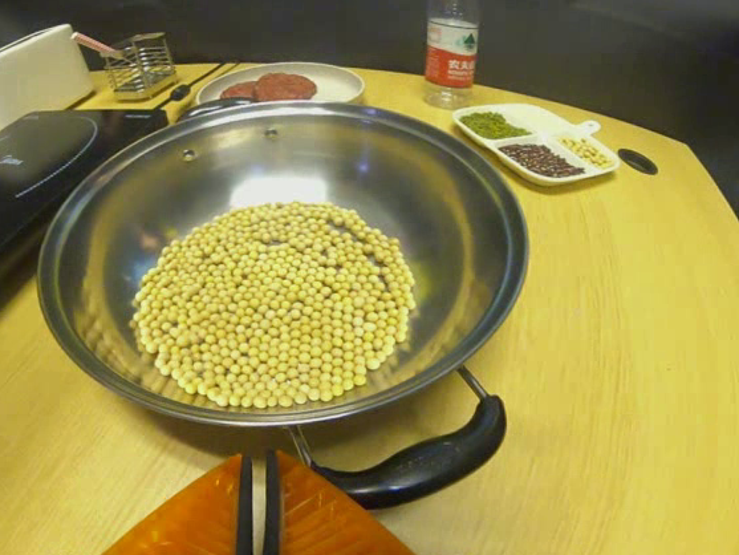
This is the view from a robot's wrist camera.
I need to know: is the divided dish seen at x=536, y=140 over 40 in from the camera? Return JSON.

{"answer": false}

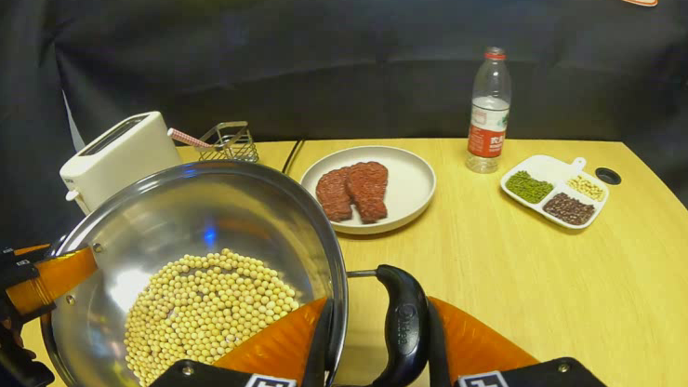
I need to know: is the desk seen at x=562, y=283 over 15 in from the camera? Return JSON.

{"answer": false}

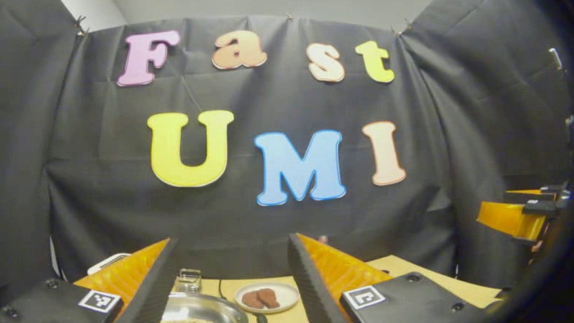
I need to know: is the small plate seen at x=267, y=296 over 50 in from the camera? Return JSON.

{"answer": false}

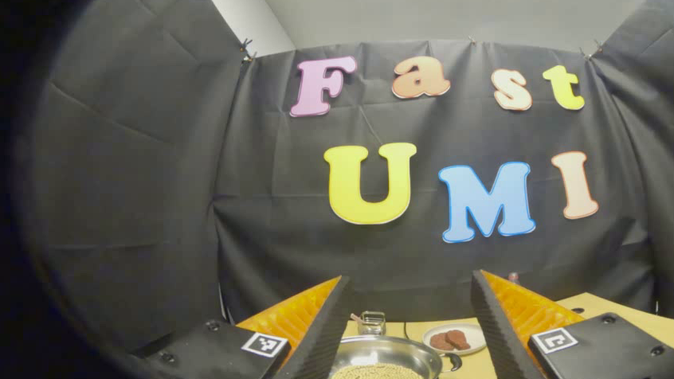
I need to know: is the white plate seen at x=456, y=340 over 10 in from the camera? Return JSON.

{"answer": true}

